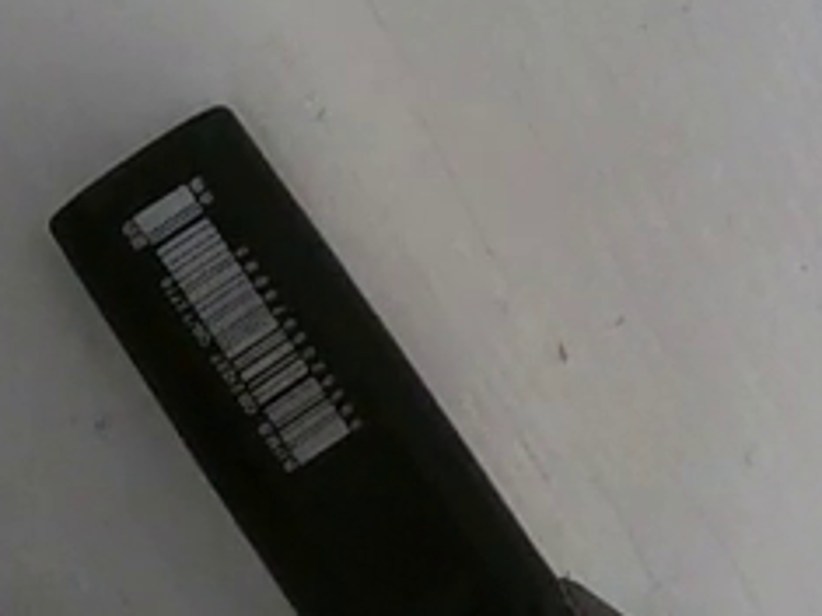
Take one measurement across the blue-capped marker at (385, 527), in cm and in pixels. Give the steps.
True span: about 2.6 cm
Edges: (288, 592), (477, 466)
Span in pixels = sqrt((477 - 288)^2 + (592 - 466)^2) = 227 px
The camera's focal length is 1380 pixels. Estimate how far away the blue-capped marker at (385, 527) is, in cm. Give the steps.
Depth = focal length * true span / span in pixels = 1380 * 2.6 / 227 = 15.8 cm
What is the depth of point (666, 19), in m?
0.161
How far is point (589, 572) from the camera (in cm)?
17.0
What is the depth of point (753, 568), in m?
0.173
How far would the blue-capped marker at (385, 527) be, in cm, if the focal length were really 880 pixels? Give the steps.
Depth = focal length * true span / span in pixels = 880 * 2.6 / 227 = 10.1 cm
